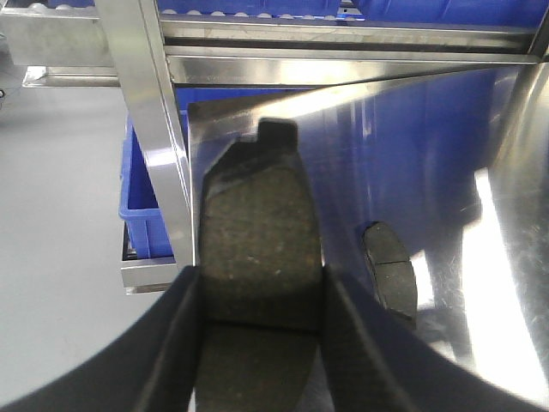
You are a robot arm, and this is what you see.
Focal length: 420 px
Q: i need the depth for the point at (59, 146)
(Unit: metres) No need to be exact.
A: About 1.79 m
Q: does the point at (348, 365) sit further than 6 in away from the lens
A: No
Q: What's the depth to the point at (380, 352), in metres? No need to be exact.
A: About 0.07 m
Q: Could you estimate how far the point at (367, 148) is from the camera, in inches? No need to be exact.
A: About 20 in
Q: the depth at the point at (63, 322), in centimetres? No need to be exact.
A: About 120 cm
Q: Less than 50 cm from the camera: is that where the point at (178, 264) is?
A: No
